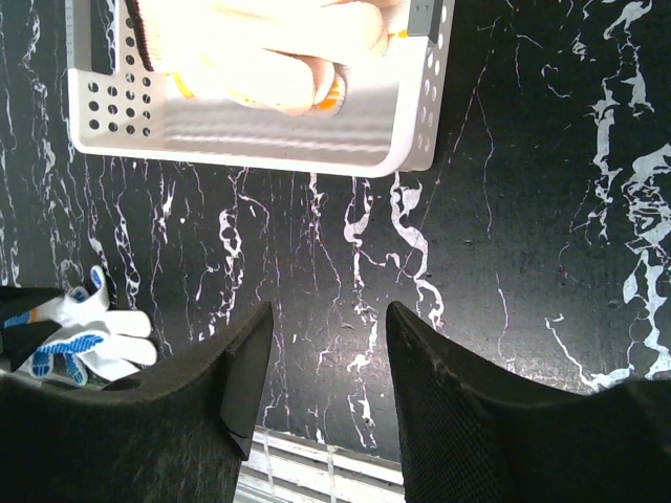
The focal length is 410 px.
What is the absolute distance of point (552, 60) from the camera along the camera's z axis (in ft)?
0.757

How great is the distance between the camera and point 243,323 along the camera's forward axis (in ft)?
0.378

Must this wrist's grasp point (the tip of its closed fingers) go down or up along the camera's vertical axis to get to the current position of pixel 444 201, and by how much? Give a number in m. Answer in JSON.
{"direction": "up", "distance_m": 0.055}

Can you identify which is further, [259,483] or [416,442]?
[259,483]

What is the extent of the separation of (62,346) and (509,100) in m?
0.554

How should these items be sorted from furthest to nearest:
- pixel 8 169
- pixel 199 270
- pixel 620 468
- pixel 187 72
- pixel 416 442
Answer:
1. pixel 8 169
2. pixel 199 270
3. pixel 187 72
4. pixel 416 442
5. pixel 620 468

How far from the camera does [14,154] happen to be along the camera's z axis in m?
0.557

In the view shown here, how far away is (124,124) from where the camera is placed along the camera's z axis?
0.358 m

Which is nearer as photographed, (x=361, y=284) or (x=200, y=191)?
(x=361, y=284)

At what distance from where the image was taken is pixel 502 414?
48 millimetres

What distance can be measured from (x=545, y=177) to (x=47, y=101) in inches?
22.13

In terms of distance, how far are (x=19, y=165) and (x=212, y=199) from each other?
37.1 centimetres

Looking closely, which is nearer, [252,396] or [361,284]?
[252,396]

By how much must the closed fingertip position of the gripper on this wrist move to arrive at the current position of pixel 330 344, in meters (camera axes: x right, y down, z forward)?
(-0.002, 0.051, 0.181)

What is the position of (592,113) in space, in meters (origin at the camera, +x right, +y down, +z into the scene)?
(0.141, -0.079, 0.224)

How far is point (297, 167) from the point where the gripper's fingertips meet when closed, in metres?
0.104

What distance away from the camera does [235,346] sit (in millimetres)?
97

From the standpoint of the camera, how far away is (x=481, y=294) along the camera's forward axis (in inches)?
10.48

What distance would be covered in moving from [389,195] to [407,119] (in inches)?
4.03

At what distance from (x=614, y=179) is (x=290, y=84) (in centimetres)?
20.8

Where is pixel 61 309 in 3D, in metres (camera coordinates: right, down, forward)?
(-0.340, 0.066, 0.503)

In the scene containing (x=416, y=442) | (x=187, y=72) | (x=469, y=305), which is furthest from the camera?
(x=187, y=72)

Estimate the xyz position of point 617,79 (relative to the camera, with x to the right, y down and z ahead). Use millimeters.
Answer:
(150, -94, 217)

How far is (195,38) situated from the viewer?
1.013ft

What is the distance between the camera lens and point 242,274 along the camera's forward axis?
1.211 feet

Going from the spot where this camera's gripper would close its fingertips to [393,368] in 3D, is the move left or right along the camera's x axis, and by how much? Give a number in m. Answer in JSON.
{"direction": "right", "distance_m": 0.021}

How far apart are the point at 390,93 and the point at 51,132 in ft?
1.483
